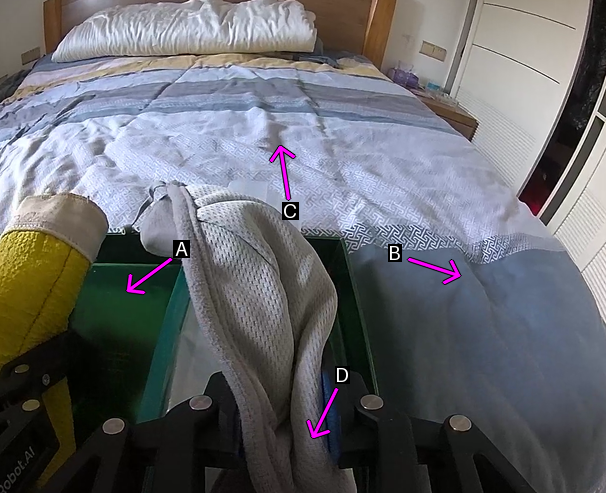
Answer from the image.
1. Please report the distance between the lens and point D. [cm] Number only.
7.1
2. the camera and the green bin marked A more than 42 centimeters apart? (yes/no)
no
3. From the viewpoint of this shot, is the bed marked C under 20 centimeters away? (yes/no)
no
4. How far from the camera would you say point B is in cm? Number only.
22.9
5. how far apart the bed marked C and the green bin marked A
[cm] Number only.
24.0
